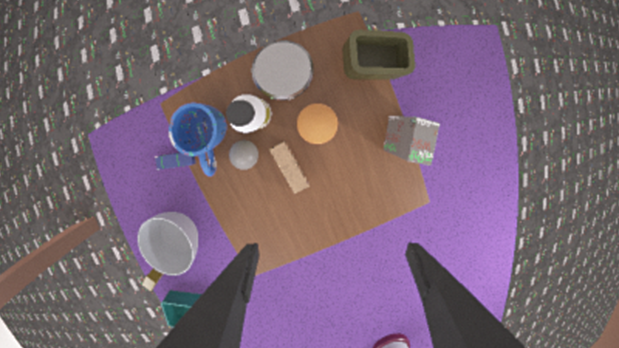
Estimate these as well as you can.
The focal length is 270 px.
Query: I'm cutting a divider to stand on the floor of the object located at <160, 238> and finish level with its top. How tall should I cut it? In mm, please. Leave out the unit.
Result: 58
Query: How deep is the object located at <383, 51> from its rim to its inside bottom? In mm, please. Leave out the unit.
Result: 48
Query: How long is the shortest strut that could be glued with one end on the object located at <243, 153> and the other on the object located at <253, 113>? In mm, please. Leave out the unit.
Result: 17
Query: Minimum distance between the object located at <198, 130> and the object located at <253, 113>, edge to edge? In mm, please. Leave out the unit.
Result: 22
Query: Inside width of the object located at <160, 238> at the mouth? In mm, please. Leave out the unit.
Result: 99
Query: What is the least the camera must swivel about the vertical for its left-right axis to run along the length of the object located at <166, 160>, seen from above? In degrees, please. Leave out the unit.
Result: 5
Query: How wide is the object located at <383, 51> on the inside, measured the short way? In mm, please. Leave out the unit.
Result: 44
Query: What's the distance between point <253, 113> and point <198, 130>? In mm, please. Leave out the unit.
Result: 152
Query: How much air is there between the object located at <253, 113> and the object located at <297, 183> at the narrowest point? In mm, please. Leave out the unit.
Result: 34
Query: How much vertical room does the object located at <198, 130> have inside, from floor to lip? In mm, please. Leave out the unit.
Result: 55
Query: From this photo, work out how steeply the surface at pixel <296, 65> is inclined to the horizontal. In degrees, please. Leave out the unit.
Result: 0
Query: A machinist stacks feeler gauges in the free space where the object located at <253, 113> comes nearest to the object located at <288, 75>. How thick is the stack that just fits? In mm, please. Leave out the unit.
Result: 9
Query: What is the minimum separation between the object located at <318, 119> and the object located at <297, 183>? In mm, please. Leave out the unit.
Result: 25
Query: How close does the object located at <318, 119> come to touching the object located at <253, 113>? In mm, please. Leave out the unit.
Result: 40
